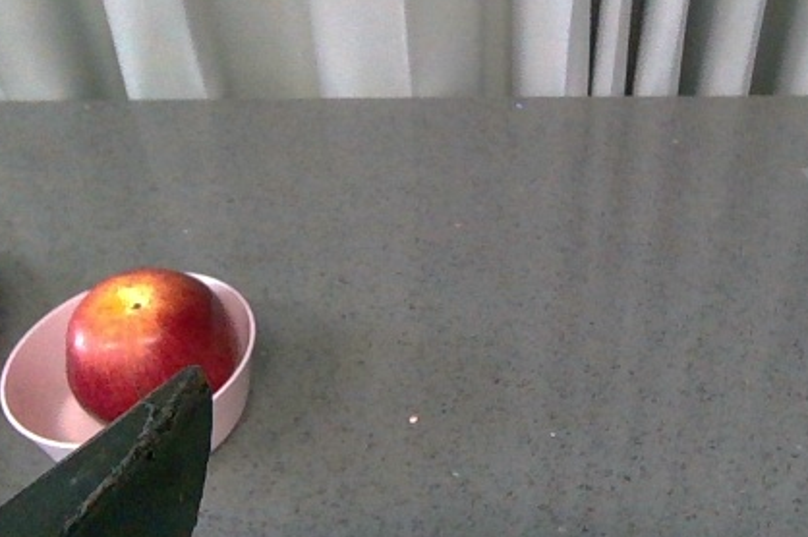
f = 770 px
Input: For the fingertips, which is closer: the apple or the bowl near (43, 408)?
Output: The apple is nearer.
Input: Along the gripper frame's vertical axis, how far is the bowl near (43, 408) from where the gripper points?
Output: Move the gripper 19.6 cm down.
